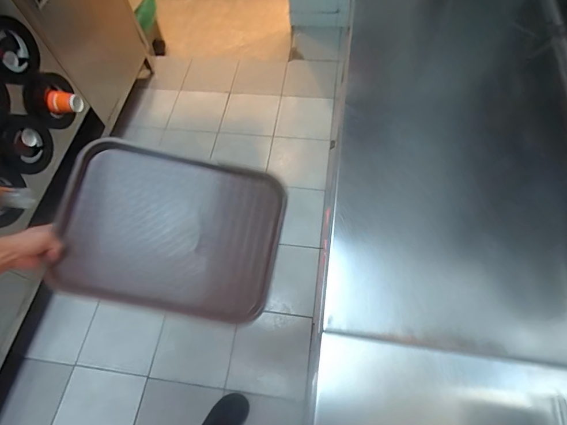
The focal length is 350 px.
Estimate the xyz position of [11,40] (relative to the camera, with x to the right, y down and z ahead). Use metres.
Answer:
(-0.843, -0.534, 1.077)

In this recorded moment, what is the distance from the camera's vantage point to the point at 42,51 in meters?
1.18

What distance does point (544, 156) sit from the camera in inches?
30.61

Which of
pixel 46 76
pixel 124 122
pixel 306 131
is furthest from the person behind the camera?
pixel 124 122

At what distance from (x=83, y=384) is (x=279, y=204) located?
1.14 metres

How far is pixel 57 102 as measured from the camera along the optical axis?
1.23m

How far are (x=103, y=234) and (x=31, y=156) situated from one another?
749 mm

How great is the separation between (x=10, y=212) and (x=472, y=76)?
5.138ft

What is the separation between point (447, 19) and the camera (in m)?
1.25

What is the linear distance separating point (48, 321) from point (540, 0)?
1.94m

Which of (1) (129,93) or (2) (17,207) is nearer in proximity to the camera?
(2) (17,207)

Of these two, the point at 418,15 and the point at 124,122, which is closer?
the point at 418,15

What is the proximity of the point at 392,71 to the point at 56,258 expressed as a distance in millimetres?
1227

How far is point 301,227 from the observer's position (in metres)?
1.63

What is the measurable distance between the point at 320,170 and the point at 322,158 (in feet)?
0.20

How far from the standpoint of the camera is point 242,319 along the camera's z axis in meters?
0.66

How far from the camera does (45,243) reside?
608mm

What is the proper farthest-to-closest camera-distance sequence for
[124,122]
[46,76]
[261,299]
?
[124,122], [46,76], [261,299]

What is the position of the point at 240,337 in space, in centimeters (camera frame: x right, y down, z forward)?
(-16.6, 48.5, 134.7)

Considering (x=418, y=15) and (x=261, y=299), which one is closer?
(x=261, y=299)

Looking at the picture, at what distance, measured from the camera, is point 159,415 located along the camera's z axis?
4.012 ft

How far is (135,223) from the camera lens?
0.68m

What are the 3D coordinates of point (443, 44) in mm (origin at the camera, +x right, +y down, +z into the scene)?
(577, -606, 1256)
